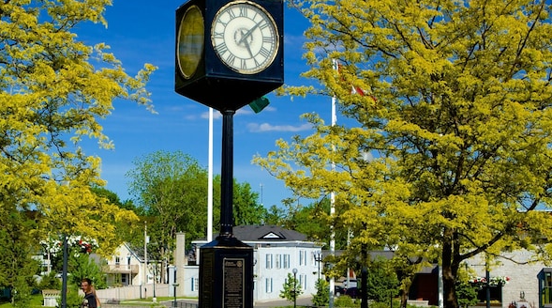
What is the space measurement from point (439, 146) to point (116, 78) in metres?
5.64

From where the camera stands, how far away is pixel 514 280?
6228 cm

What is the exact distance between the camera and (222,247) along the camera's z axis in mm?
9395

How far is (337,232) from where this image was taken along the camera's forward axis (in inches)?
624

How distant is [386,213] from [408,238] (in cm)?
101

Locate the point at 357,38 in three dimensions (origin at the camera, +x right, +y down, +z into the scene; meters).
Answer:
(1.57, -2.24, 15.63)

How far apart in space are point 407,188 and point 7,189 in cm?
659

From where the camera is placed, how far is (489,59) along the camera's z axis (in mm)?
14717

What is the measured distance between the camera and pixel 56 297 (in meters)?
57.2

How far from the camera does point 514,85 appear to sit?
45.8 ft

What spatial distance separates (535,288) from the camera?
61.5 metres

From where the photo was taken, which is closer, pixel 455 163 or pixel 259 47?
pixel 259 47

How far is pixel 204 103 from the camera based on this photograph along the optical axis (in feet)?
33.6

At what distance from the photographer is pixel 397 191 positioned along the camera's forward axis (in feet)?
44.3

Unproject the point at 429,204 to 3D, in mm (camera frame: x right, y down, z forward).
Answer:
(2510, 827, 13293)

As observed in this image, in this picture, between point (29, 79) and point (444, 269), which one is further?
point (444, 269)

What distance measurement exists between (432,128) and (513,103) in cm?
218

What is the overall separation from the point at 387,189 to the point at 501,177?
7.76ft

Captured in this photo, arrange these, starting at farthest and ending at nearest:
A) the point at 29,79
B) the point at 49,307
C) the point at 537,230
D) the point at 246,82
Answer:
the point at 49,307, the point at 537,230, the point at 29,79, the point at 246,82

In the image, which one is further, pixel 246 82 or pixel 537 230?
pixel 537 230

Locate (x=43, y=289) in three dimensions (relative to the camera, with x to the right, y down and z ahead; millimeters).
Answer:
(-18640, 10878, 62157)

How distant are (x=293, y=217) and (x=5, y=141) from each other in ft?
24.7

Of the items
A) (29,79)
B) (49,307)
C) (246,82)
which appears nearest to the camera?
(246,82)
